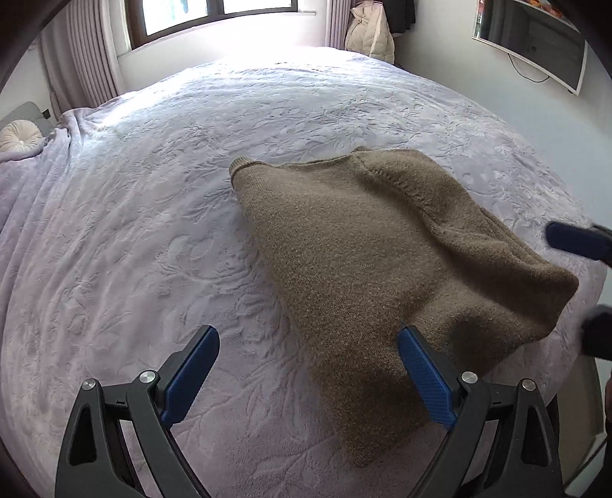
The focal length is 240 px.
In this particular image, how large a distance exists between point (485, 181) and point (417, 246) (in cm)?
24.2

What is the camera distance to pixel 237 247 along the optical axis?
218 millimetres

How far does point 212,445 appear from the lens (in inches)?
4.36

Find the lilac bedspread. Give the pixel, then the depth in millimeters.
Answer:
(191, 191), 273 millimeters

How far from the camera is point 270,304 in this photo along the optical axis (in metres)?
0.18

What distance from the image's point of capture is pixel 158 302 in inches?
7.23

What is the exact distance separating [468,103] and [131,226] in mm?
839

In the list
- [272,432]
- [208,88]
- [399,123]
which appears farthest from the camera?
[208,88]

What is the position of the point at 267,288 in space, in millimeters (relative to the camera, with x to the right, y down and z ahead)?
(-32, 22, 191)

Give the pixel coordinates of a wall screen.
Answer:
[535, 42]

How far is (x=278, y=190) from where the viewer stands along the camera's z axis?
0.626ft

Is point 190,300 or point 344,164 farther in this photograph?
point 344,164

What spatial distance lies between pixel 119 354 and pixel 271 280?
155mm

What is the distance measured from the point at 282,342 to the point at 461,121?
57.6 centimetres

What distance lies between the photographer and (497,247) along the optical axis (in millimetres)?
129

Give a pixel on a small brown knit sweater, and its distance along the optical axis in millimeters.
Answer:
[375,245], 150 millimeters

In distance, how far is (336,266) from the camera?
141mm

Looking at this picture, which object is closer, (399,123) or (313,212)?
(313,212)

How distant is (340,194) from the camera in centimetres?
19.1

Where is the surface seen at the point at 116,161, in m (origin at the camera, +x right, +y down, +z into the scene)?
(-0.422, -0.221, 0.358)
